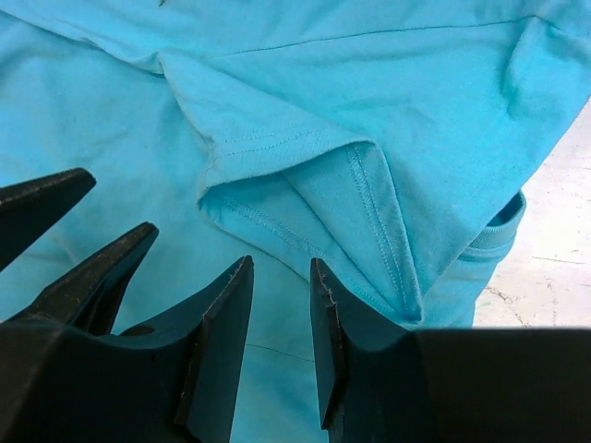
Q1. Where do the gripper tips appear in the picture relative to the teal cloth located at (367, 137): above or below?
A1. Below.

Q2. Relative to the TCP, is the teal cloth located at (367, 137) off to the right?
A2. Yes.

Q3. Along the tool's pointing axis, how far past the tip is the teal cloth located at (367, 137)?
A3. 6.5 cm.

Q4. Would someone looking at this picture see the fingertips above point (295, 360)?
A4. Yes.

